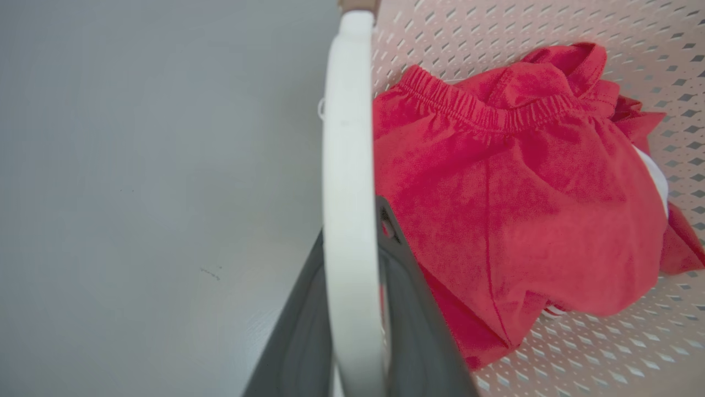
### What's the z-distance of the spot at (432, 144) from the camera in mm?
148

